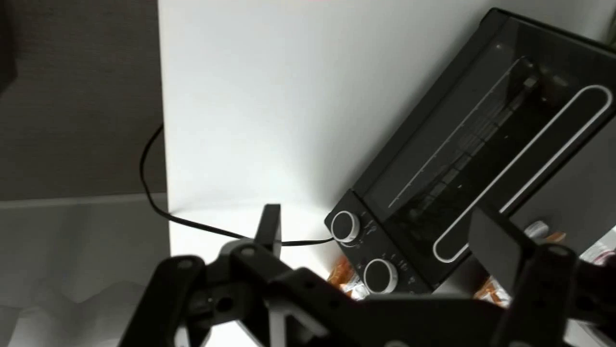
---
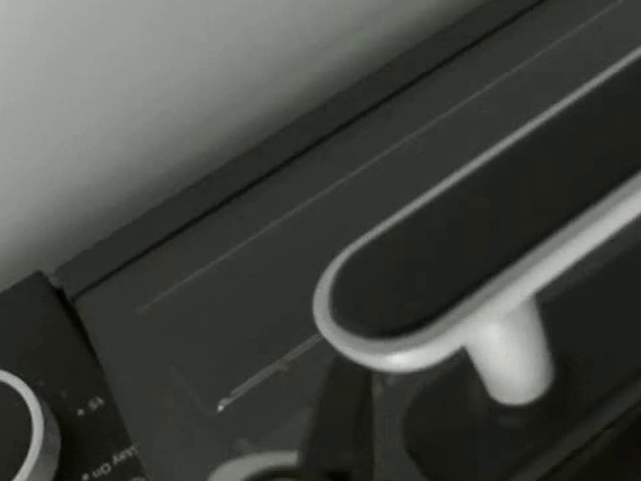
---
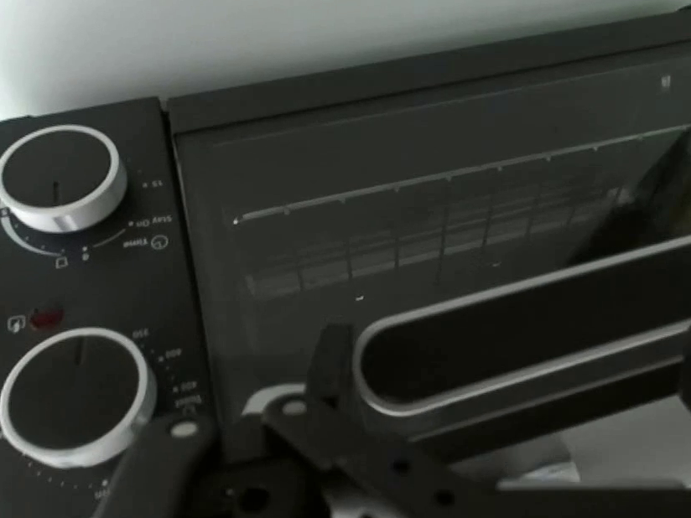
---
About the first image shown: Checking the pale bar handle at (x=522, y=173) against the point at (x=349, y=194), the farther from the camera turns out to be the point at (x=349, y=194).
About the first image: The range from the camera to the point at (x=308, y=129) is forty-six centimetres.
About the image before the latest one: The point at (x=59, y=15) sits twenty-seven centimetres from the camera.
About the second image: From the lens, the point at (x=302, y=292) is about twenty-nine centimetres away.
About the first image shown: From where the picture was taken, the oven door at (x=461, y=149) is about forty-one centimetres away.
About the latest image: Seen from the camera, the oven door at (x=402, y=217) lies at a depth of twenty-six centimetres.
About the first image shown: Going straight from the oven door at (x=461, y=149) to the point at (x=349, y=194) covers seventeen centimetres.
